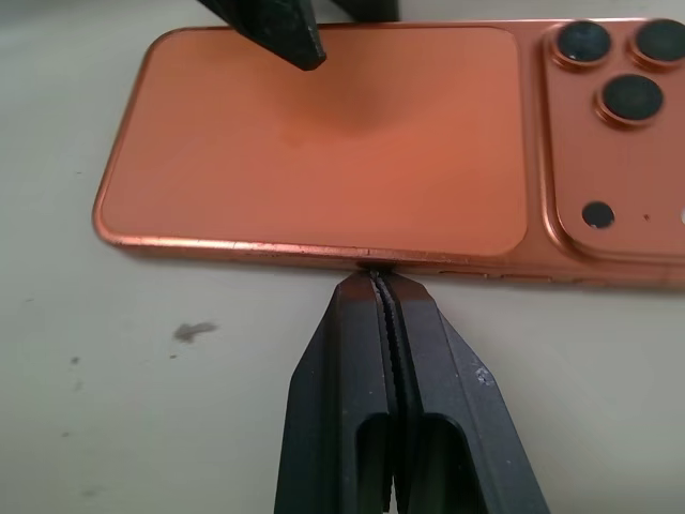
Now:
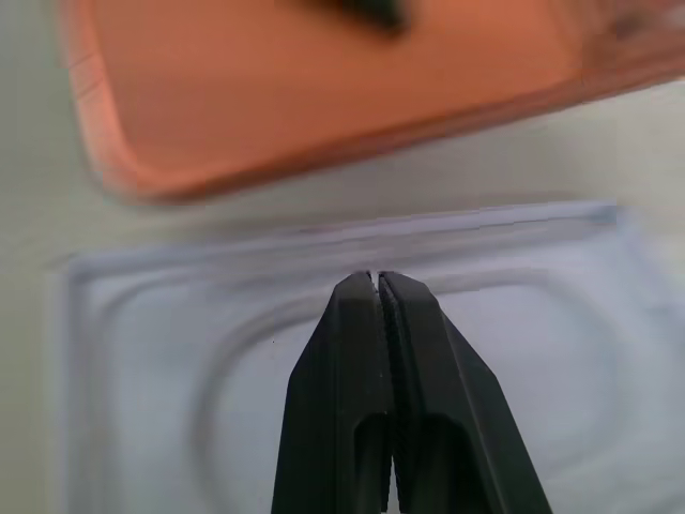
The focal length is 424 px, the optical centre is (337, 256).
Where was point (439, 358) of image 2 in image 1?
on the gripper
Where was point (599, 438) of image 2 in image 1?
out of view
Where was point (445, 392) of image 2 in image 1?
on the gripper
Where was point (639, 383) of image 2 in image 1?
out of view
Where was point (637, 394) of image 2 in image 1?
out of view
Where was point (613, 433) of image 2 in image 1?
out of view
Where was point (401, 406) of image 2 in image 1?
on the gripper
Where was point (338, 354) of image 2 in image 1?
on the gripper
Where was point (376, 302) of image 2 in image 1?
on the gripper
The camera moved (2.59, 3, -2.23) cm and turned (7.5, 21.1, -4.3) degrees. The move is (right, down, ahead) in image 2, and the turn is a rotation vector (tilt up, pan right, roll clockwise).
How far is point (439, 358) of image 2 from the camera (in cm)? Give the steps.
Match in image 1: it moves with the camera, so can't triangulate
Depth ≈ 6.5 cm
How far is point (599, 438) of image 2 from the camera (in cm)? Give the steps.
Match in image 1: out of view, so can't triangulate
Depth ≈ 12.7 cm
